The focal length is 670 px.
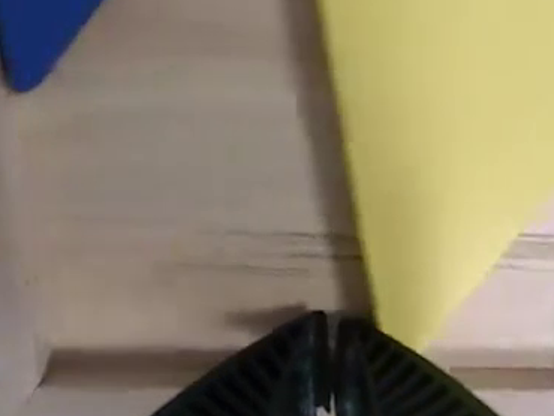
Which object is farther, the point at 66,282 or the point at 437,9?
the point at 66,282

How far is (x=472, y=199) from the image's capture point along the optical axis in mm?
115

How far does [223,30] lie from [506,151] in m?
0.052

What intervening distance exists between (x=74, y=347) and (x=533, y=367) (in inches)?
3.51

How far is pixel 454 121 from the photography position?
0.112m

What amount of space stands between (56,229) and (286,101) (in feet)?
0.158

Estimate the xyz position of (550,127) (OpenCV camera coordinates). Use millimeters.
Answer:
(46, -14, 110)

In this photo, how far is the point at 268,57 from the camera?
0.378 ft

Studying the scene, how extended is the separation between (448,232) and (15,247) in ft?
0.252

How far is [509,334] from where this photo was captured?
4.91 inches

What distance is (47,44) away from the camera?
11.5cm

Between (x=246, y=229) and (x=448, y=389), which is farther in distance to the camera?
(x=246, y=229)

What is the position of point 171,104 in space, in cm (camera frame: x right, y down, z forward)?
(-1.8, -1.8, 11.9)

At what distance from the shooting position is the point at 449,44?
10.9 centimetres

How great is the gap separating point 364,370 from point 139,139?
0.181 ft

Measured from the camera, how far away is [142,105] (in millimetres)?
120

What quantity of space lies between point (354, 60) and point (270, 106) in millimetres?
17

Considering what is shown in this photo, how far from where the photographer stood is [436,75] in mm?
111

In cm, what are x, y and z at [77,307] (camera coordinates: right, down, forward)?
(-3.7, 1.9, 13.2)

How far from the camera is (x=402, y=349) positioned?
11.4cm
